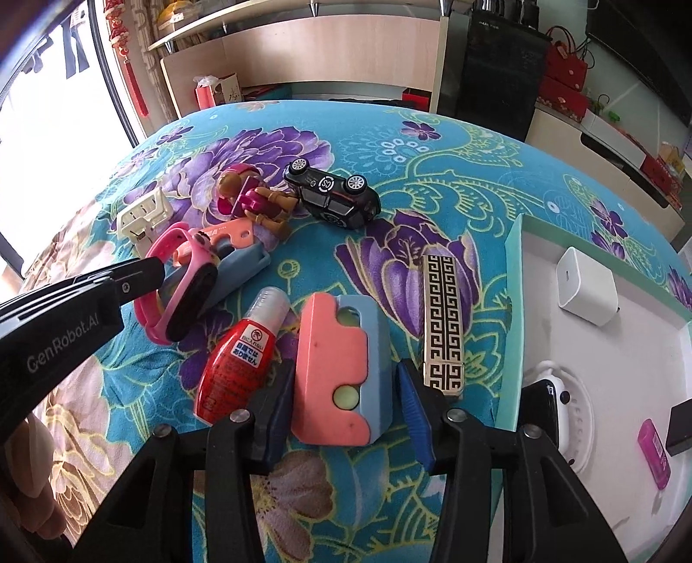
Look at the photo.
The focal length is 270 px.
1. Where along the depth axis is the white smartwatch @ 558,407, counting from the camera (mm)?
Roughly 74 millimeters from the viewpoint.
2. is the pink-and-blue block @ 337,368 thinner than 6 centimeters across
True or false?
true
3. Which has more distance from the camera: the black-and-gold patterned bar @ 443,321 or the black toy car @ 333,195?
The black toy car is the more distant one.
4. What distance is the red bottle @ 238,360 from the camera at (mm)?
Its depth is about 108 millimeters.
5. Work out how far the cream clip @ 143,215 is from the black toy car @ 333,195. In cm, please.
About 15.8 centimeters apart.
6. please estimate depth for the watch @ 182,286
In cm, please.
About 11.1 centimeters.
